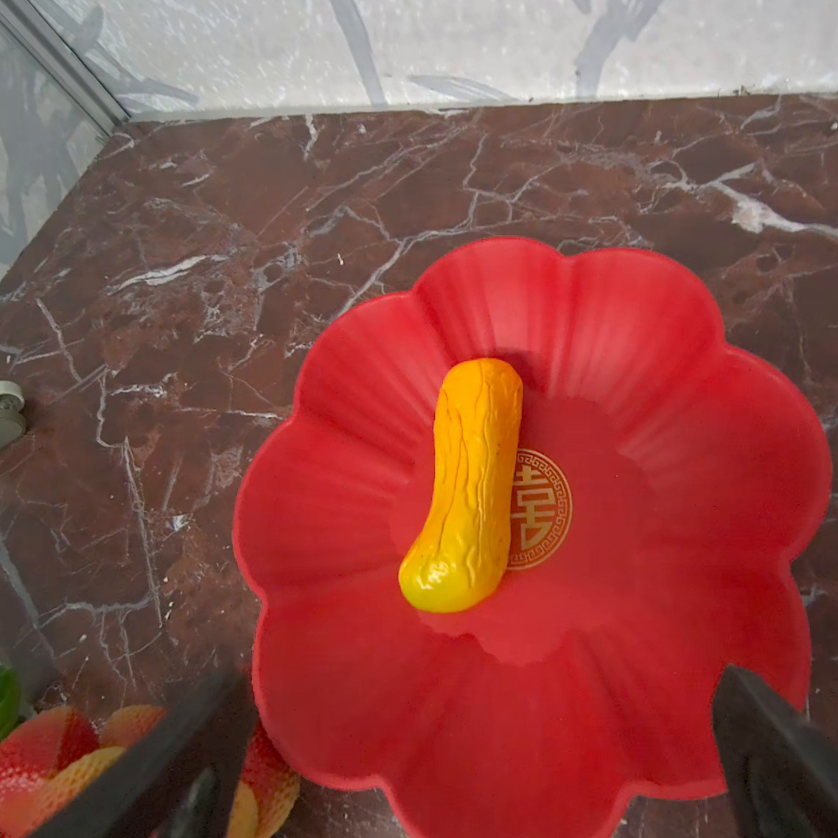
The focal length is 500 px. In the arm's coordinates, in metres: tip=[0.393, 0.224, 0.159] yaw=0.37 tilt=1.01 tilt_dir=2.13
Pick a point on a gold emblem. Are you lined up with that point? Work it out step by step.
Gold emblem: at (541, 510)
Spot straight below the gripper: (562, 698)
Offset right in the image ≈ -0.005 m
Offset up in the image ≈ 0.078 m
Image right, in the arm's axes = (cos(yaw), sin(yaw)) = (cos(0.37), sin(0.37)) = (0.932, 0.362)
Image up, in the arm's axes = (-sin(yaw), cos(yaw)) = (-0.362, 0.932)
Move = offset right · image right + offset up · image up = -0.005 · (0.932, 0.362) + 0.078 · (-0.362, 0.932) = (-0.033, 0.071) m
Target = tip + move = (0.393, 0.224) + (-0.033, 0.071) = (0.360, 0.295) m
Distance to move = √((-0.033)² + 0.071²) = 0.078 m
Lined up (within 0.02 m)? 0.078 ≥ 0.02, so no
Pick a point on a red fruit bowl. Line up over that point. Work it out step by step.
Red fruit bowl: at (526, 710)
Spot straight below the gripper: (562, 698)
Offset right in the image ≈ -0.015 m
Offset up in the image ≈ -0.004 m
Image right, in the arm's axes = (cos(yaw), sin(yaw)) = (cos(0.37), sin(0.37)) = (0.932, 0.362)
Image up, in the arm's axes = (-sin(yaw), cos(yaw)) = (-0.362, 0.932)
Move = offset right · image right + offset up · image up = -0.015 · (0.932, 0.362) + (-0.004) · (-0.362, 0.932) = (-0.013, -0.009) m
Target = tip + move = (0.393, 0.224) + (-0.013, -0.009) = (0.380, 0.215) m
Distance to move = √((-0.013)² + (-0.009)²) = 0.016 m
Lined up to begin with (within 0.02 m)? 0.016 < 0.02, so yes
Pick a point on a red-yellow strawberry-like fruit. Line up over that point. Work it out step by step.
Red-yellow strawberry-like fruit: at (54, 738)
Spot straight below the gripper: (562, 698)
Offset right in the image ≈ -0.196 m
Offset up in the image ≈ -0.012 m
Image right, in the arm's axes = (cos(yaw), sin(yaw)) = (cos(0.37), sin(0.37)) = (0.932, 0.362)
Image up, in the arm's axes = (-sin(yaw), cos(yaw)) = (-0.362, 0.932)
Move = offset right · image right + offset up · image up = -0.196 · (0.932, 0.362) + (-0.012) · (-0.362, 0.932) = (-0.178, -0.082) m
Target = tip + move = (0.393, 0.224) + (-0.178, -0.082) = (0.215, 0.142) m
Distance to move = √((-0.178)² + (-0.082)²) = 0.196 m
Lined up to begin with (within 0.02 m)? 0.196 ≥ 0.02, so no
